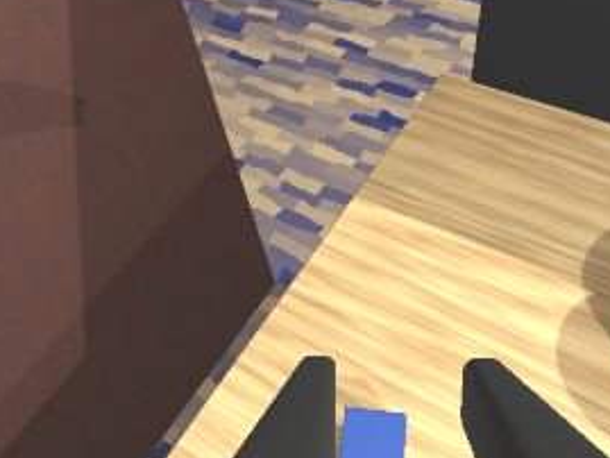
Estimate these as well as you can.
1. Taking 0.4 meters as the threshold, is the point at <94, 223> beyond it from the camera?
yes
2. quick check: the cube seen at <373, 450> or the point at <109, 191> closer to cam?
Looks like the cube seen at <373, 450>.
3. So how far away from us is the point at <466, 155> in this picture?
49.9 centimeters.
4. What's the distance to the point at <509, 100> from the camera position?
It's about 53.0 centimeters away.
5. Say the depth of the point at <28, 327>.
The depth is 72.6 centimeters.
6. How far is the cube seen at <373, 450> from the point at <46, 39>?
About 51.0 centimeters.
